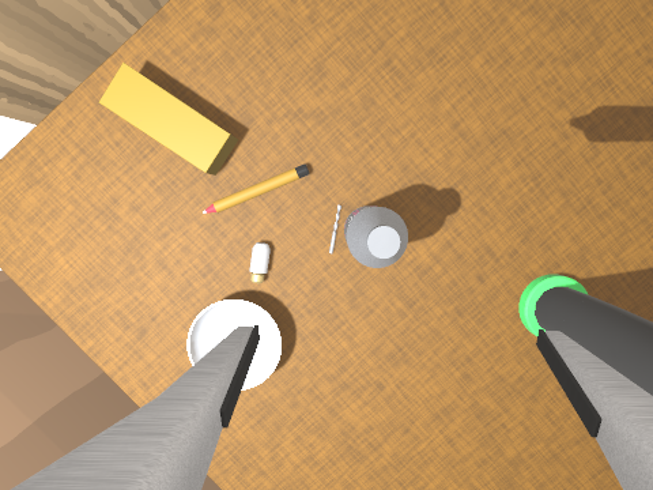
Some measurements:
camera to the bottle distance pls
39.1 centimetres
